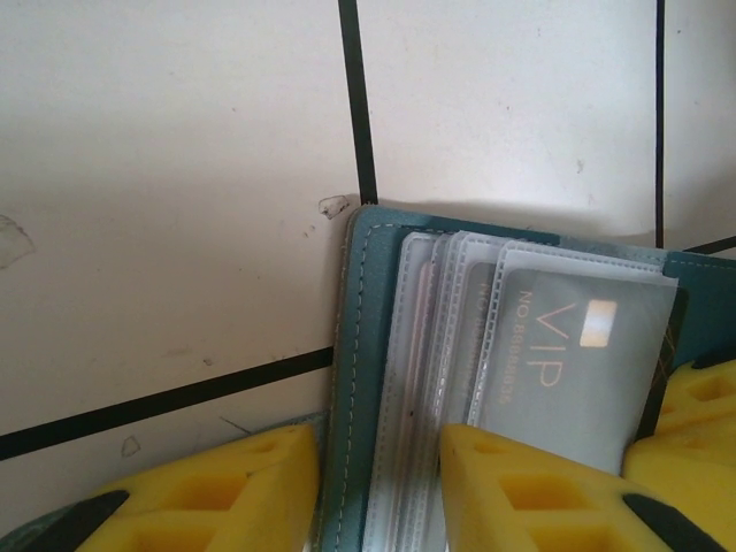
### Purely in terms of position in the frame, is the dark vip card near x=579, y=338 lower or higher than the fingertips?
The dark vip card near x=579, y=338 is higher in the frame.

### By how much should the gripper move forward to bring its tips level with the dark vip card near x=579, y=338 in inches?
0.7 inches or so.

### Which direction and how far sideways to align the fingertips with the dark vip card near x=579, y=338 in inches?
Just about 1.9 inches to the right.

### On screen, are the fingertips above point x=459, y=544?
Yes.

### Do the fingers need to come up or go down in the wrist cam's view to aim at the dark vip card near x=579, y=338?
That's a move up.

